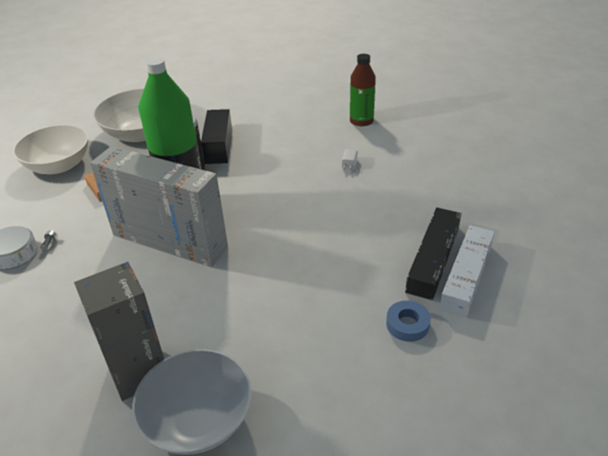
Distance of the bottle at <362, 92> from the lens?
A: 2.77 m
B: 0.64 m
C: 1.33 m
C

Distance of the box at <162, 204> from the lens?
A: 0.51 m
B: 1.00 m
B

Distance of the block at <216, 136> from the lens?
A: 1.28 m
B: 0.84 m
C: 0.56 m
A

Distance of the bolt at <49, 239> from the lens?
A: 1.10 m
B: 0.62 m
A

